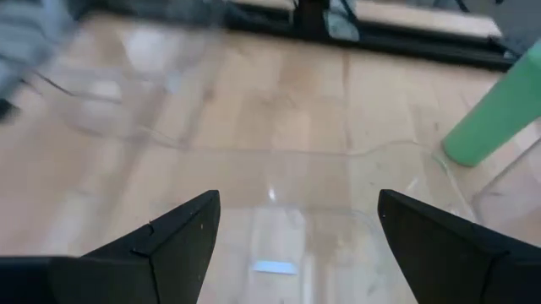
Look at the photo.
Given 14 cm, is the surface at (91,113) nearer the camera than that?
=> nope
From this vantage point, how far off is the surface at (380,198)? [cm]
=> 10.7
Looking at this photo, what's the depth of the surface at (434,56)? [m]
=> 0.448
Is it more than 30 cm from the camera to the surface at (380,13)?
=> yep
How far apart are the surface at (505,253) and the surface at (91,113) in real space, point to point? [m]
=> 0.380
